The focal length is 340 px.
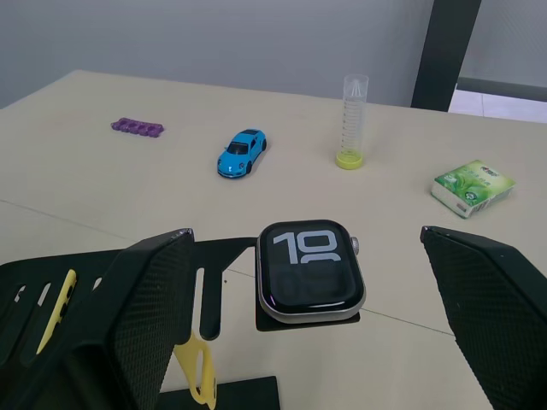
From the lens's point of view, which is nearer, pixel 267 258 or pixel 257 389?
pixel 267 258

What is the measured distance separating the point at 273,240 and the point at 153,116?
575mm

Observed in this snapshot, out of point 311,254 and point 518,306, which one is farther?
point 311,254

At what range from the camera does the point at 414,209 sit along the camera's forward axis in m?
0.41

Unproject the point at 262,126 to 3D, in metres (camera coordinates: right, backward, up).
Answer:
(-0.019, -0.567, 0.134)

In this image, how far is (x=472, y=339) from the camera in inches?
3.18

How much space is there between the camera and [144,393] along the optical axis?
0.07 metres

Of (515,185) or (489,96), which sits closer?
(515,185)

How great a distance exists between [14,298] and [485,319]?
154 millimetres

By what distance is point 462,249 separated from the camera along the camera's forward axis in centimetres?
8.4

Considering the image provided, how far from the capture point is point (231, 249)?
13.1cm

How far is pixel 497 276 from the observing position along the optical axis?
70mm

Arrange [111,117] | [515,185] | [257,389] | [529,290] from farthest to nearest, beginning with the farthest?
[111,117]
[515,185]
[257,389]
[529,290]

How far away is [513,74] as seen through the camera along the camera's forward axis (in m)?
0.68

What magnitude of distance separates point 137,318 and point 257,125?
53.2 cm

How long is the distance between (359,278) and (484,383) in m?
0.04

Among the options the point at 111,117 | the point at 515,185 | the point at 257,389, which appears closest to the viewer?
the point at 257,389

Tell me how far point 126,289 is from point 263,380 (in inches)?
9.36

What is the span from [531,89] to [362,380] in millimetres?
721

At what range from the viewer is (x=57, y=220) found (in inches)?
16.77

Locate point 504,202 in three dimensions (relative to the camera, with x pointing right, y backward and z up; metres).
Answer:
(0.277, -0.405, 0.005)

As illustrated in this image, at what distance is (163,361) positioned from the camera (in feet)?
0.26

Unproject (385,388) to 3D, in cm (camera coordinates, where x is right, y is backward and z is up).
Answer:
(8.5, -26.1, -14.0)
